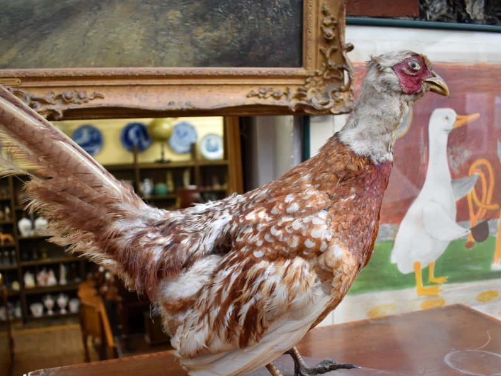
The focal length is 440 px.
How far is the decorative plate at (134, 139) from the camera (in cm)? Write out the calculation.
Endpoints: (120, 138), (151, 138)
Actual size: about 28.9 cm
Apparent size = 151 - 120 = 31 px
Depth = focal length * actual size / apparent size = 440 * 28.9 / 31 = 410.2 cm
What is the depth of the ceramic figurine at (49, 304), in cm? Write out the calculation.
Endpoints: (46, 294), (52, 314)
Actual size: about 20.3 cm
Apparent size = sqrt((52 - 46)^2 + (314 - 294)^2) = 21 px
Depth = focal length * actual size / apparent size = 440 * 20.3 / 21 = 425.3 cm
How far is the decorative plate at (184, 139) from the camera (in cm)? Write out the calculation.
Endpoints: (183, 121), (183, 154)
Actual size: about 31.1 cm
Apparent size = 154 - 121 = 33 px
Depth = focal length * actual size / apparent size = 440 * 31.1 / 33 = 414.7 cm
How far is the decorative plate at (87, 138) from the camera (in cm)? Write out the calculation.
Endpoints: (74, 129), (100, 151)
Actual size: about 30.0 cm
Apparent size = sqrt((100 - 74)^2 + (151 - 129)^2) = 34 px
Depth = focal length * actual size / apparent size = 440 * 30.0 / 34 = 388.2 cm
